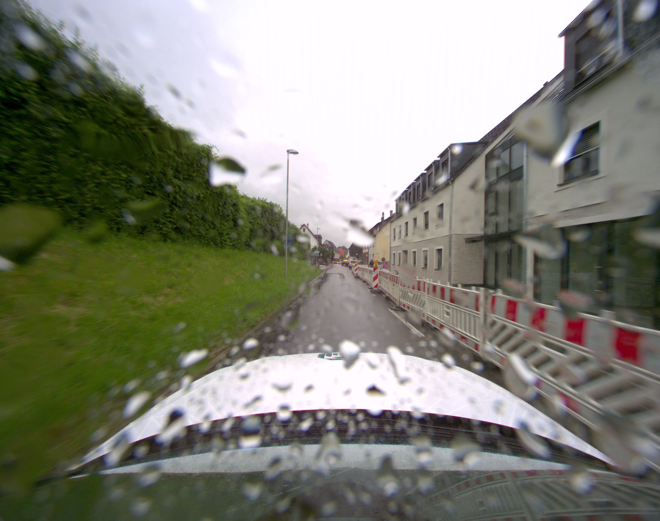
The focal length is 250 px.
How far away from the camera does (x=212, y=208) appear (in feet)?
36.3

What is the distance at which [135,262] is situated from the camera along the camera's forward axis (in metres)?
5.76

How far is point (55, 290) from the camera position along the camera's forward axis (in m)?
3.54

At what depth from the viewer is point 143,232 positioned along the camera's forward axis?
7824 mm

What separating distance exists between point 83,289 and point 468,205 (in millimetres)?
15723

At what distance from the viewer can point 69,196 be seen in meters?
5.42

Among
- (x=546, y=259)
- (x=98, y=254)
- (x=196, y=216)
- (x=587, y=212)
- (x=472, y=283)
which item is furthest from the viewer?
(x=472, y=283)

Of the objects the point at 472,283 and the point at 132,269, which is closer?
the point at 132,269

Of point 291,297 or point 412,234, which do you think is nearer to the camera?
point 291,297

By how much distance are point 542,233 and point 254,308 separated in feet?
31.7

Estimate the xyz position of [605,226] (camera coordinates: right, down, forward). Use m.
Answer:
(8.08, -0.95, 7.36)

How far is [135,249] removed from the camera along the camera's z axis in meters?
6.36

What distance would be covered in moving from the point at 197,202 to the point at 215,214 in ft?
4.93

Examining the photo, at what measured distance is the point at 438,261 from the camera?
54.2ft

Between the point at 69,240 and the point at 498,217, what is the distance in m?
17.2

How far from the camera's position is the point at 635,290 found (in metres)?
8.13

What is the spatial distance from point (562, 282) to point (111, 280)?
11262 mm

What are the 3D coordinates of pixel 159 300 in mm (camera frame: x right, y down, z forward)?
(-3372, 783, 4761)

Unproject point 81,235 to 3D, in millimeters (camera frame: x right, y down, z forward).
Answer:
(-5559, -514, 5411)

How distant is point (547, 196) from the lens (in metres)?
7.81

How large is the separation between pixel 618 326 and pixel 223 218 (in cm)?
1468

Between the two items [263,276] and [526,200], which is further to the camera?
[263,276]

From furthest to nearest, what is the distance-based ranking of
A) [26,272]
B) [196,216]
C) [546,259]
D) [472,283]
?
[472,283] > [196,216] > [546,259] > [26,272]
